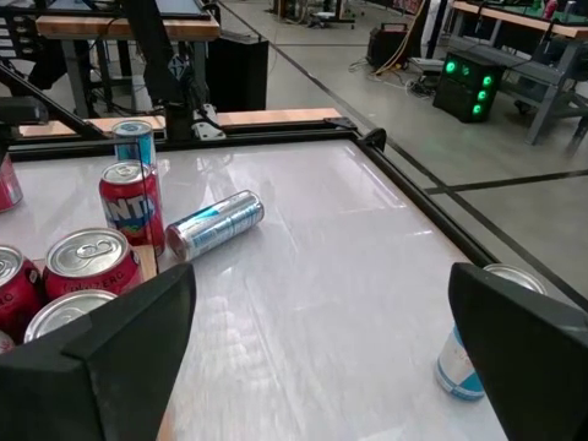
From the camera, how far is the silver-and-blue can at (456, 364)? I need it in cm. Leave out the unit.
38.3

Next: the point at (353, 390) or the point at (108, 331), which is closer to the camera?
point at (108, 331)

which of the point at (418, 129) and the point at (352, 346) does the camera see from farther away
point at (418, 129)

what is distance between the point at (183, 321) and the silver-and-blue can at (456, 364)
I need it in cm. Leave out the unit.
36.0

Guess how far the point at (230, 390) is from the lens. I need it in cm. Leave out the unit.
37.8

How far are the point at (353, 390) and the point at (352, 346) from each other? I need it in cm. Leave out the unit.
5.3

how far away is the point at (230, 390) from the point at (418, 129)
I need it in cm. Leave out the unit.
338.4

